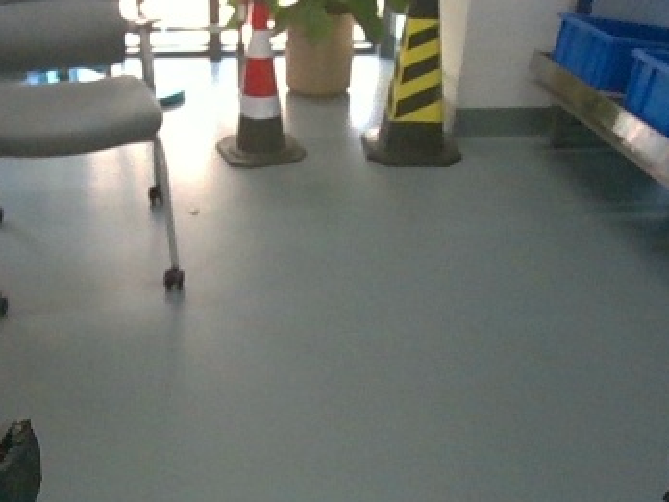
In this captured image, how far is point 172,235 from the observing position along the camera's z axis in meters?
1.902

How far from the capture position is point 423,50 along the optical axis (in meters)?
2.509

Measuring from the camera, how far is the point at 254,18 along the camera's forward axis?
2.446 m

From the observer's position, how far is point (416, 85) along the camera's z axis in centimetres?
255.2

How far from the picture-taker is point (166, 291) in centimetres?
190.9

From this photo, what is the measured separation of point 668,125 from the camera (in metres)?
1.960

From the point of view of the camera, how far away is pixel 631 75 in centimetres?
211.4
